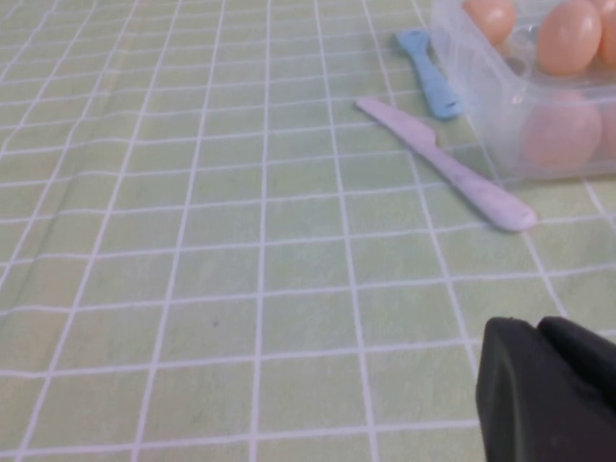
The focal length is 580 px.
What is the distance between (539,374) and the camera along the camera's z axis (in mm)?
88

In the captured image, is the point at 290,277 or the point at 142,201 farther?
the point at 142,201

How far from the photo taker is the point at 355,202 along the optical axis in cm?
35.6

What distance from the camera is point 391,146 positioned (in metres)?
0.40

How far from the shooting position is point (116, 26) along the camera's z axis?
1.985ft

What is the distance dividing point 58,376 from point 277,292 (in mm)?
111

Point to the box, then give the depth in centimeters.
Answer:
(481, 77), 36.9 centimeters

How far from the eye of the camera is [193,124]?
44.2 centimetres

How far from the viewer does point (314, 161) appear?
1.289 feet

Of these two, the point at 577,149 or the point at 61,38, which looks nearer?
the point at 577,149

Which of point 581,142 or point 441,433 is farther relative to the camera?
point 581,142

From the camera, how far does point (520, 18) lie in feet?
1.66

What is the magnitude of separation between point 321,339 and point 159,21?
0.45 metres

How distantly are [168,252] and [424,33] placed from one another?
310 millimetres

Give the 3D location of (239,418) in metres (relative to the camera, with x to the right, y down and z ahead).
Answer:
(-0.030, 0.077, 0.251)

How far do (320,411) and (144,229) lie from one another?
16.5cm

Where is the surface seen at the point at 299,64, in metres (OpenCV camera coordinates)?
(-0.009, -0.148, 0.505)

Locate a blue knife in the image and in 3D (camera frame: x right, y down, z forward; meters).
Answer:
(430, 72), at (0.094, -0.128, 0.457)

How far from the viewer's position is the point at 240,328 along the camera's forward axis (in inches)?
11.35
